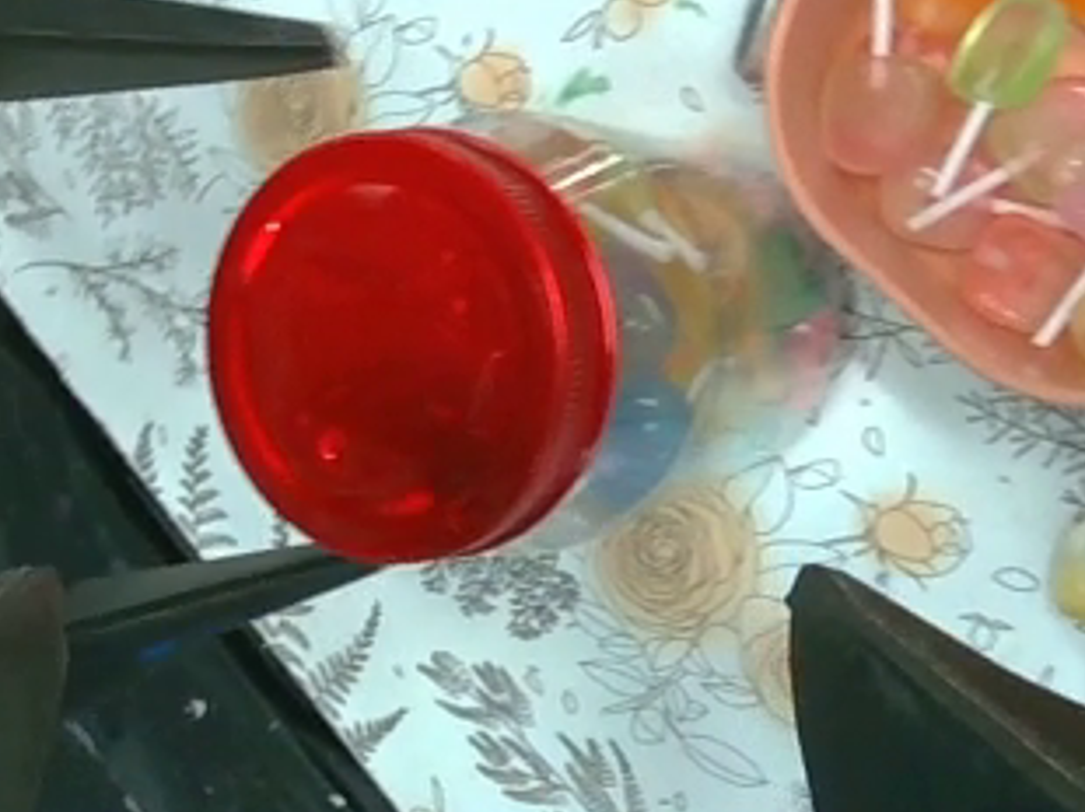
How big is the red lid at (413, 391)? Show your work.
Real size ≈ 6.0 cm
Edges: (413, 131), (413, 558)
Size in pixels = 558 − 131 = 427 px
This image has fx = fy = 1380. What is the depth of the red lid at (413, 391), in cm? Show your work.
Distance = focal length × real size / size in pixels = 1380 × 6.0 / 427 = 19.4 cm
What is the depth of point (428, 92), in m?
0.335
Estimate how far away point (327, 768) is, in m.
0.380
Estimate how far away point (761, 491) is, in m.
0.303
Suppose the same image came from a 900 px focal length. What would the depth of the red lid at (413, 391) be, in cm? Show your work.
Distance = focal length × real size / size in pixels = 900 × 6.0 / 427 = 12.6 cm
